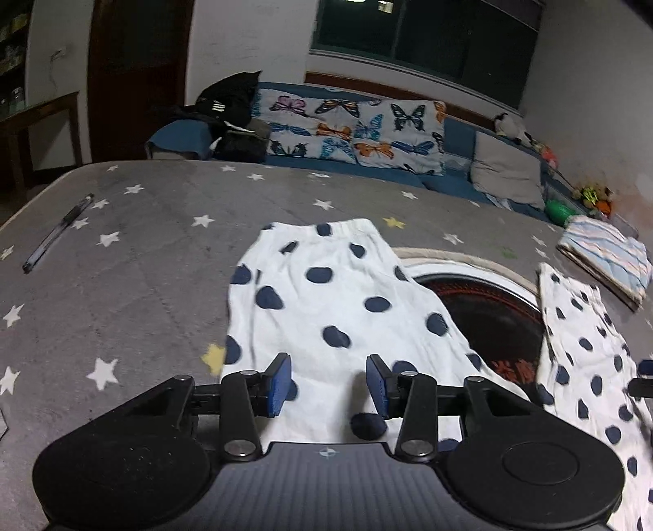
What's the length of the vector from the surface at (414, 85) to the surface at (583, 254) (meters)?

2.24

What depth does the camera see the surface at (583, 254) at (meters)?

0.37

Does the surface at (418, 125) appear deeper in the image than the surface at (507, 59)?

No.

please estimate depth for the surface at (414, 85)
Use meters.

1.96

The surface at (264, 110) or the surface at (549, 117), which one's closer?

surface at (264, 110)

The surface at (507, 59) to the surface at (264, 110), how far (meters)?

2.39

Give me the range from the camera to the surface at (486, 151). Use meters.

1.65

